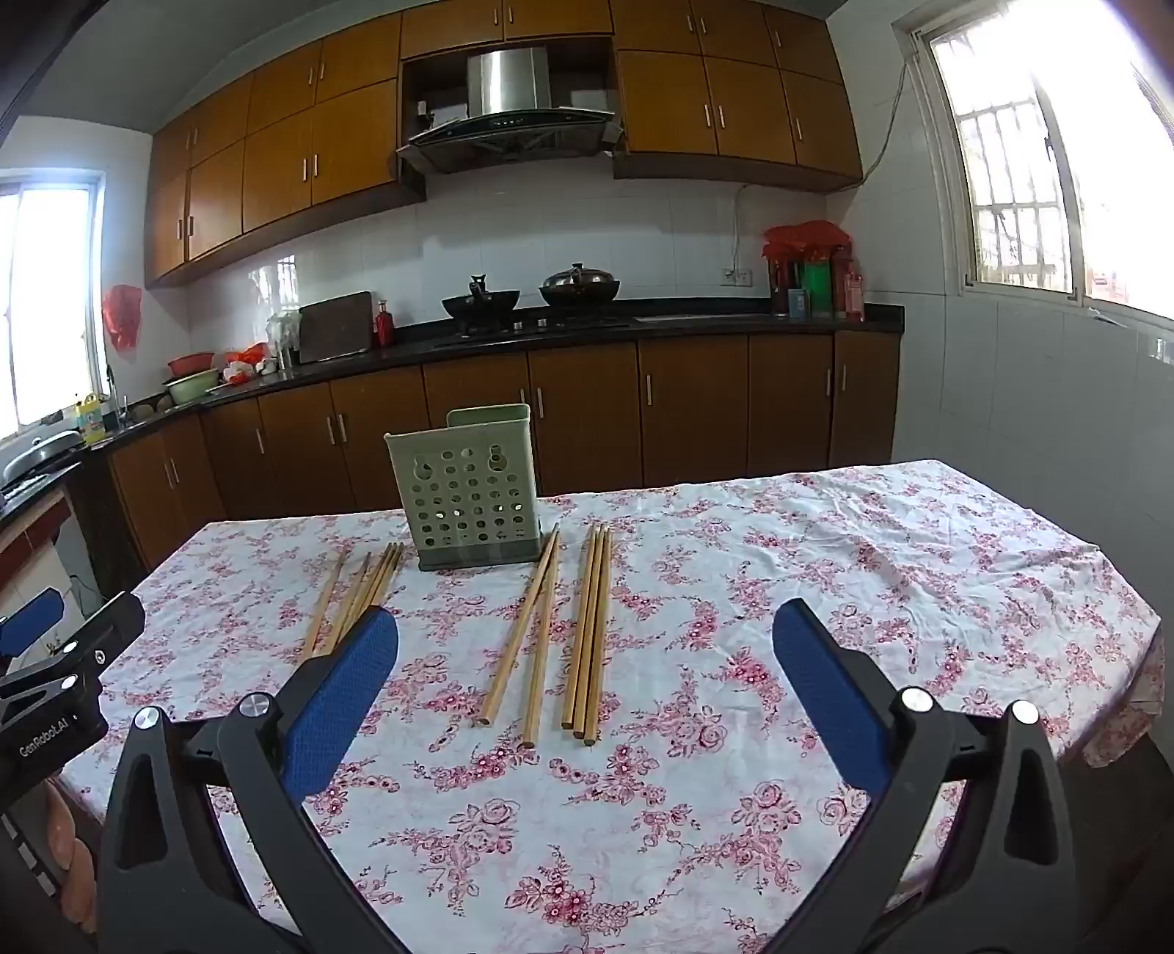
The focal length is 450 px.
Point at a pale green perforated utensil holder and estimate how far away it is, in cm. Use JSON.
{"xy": [467, 475], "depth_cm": 38.6}
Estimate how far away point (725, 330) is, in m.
1.459
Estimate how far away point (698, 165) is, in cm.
151.5
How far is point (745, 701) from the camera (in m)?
0.244
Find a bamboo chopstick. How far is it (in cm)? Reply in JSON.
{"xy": [593, 541], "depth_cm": 44.3}
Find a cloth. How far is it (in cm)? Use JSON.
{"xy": [679, 836], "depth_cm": 16.7}
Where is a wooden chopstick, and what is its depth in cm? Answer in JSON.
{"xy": [495, 693], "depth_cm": 26.4}
